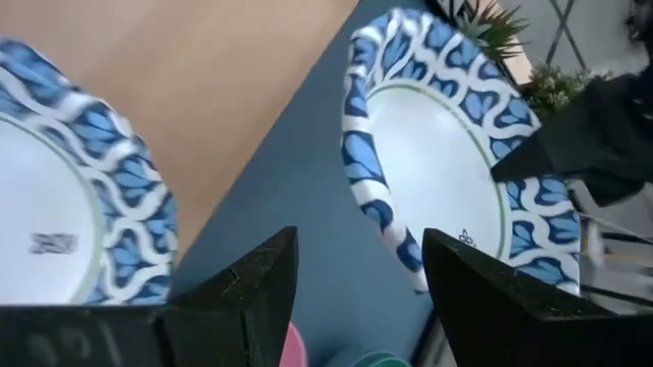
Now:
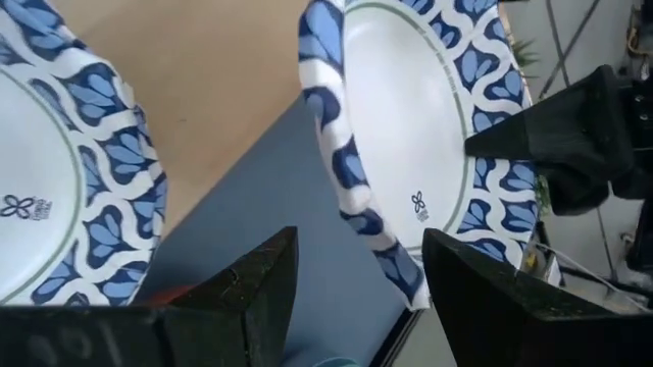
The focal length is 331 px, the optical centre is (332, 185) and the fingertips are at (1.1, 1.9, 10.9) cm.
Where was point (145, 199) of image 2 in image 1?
[155, 217]
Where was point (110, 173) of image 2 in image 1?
[121, 200]
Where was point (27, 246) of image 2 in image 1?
[61, 277]
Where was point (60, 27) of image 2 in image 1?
[59, 77]
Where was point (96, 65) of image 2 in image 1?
[93, 104]
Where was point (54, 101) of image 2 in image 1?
[63, 143]
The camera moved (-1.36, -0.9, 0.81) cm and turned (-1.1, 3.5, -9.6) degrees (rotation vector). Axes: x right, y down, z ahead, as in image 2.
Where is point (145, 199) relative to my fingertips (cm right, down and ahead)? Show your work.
Same point in image 1: (155, 217)
Lens distortion: small
Corrected for the turn = (155, 217) rotated by (1.1, -3.5, 9.6) degrees = (126, 179)
Shift in y = 179 − 199 = -20 px
Pixels from centre = 179 − 185 = -6 px
Depth = (focal length × move down − pixels from centre × move ahead) ÷ shift = (331 × (-0.9) − (-6) × 0.81) ÷ (-20) = (-297.9 − (-4.86)) ÷ (-20) = -293.04 ÷ (-20) = 14.7 cm
Right of the camera = (x − centre x) × depth ÷ focal length = (145 − 332) × 14.7 ÷ 331 = -8.3 cm
Down from the camera = (y − centre y) × depth ÷ focal length = (199 − 185) × 14.7 ÷ 331 = 0.6 cm
Offset = (right, down, depth) − fingertips = (-8.3, 0.6, 14.7) − (1.1, 1.9, 10.9) = (-9.4, -1.3, 3.8) cm
Would the fingertips close on that exact spot? no
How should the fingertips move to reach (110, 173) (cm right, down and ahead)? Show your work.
Same point in image 1: (121, 200)
Lens distortion: small
Corrected for the turn = (121, 200) rotated by (1.1, -3.5, 9.6) degrees = (92, 156)
Shift in x = 92 − 110 = -18 px
Pixels from centre = 92 − 332 = -240 px
Depth = (focal length × move right − pixels from centre × move ahead) ÷ shift = (331 × (-1.36) − (-240) × 0.81) ÷ (-18) = (-450.16 − (-194.4)) ÷ (-18) = -255.76 ÷ (-18) = 14.2 cm
Right of the camera = (x − centre x) × depth ÷ focal length = (110 − 332) × 14.2 ÷ 331 = -9.5 cm
Down from the camera = (y − centre y) × depth ÷ focal length = (173 − 185) × 14.2 ÷ 331 = -0.5 cm
Offset = (right, down, depth) − fingertips = (-9.5, -0.5, 14.2) − (1.1, 1.9, 10.9) = (-10.6, -2.4, 3.3) cm
Would the fingertips close on that exact spot? no
